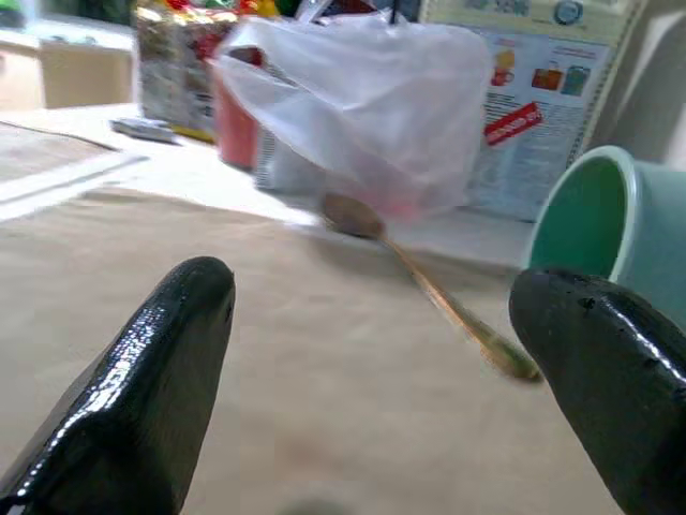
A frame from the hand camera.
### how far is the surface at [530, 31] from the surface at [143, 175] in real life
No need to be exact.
approx. 31 centimeters

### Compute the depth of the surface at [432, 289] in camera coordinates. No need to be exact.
approx. 22 centimeters

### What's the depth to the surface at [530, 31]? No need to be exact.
approx. 32 centimeters

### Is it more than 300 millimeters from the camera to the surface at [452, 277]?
no

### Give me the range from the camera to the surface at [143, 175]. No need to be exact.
approx. 33 centimeters

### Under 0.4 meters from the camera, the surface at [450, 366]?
yes

